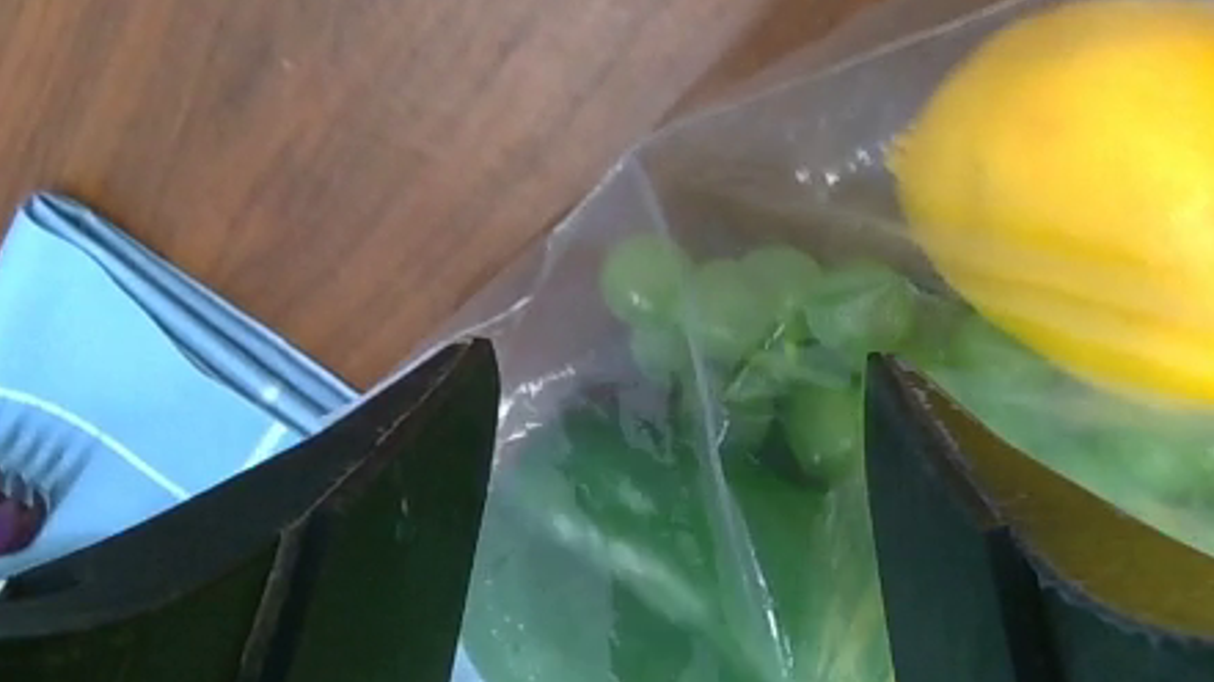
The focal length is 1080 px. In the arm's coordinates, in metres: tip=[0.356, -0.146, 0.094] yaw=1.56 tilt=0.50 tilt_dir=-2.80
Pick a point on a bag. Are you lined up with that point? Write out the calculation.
Bag: pixel (673, 672)
Spot straight below the gripper: (756, 188)
Error right in the picture ~ -0.006 m
Error up in the picture ~ -0.076 m
Picture right, in the arm's axes = (cos(yaw), sin(yaw)) = (cos(1.56), sin(1.56)) = (0.011, 1.000)
Picture up, in the arm's axes = (-sin(yaw), cos(yaw)) = (-1.000, 0.011)
Move = error right * picture right + error up * picture up = -0.006 * (0.011, 1.000) + (-0.076) * (-1.000, 0.011) = (0.076, -0.007) m
Goal = tip + move = (0.356, -0.146) + (0.076, -0.007) = (0.432, -0.153) m
Distance to move = sqrt(0.076**2 + (-0.007)**2) = 0.076 m
Lined up (within 0.02 m)? 0.076 >= 0.02, so no
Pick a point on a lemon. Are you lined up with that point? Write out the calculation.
Lemon: pixel (1198, 204)
Spot straight below the gripper: (756, 188)
Error right in the picture ~ 0.071 m
Error up in the picture ~ 0.021 m
Picture right, in the arm's axes = (cos(yaw), sin(yaw)) = (cos(1.56), sin(1.56)) = (0.011, 1.000)
Picture up, in the arm's axes = (-sin(yaw), cos(yaw)) = (-1.000, 0.011)
Move = error right * picture right + error up * picture up = 0.071 * (0.011, 1.000) + 0.021 * (-1.000, 0.011) = (-0.020, 0.071) m
Goal = tip + move = (0.356, -0.146) + (-0.020, 0.071) = (0.336, -0.075) m
Distance to move = sqrt((-0.020)**2 + 0.071**2) = 0.074 m
Lined up (within 0.02 m)? 0.074 >= 0.02, so no
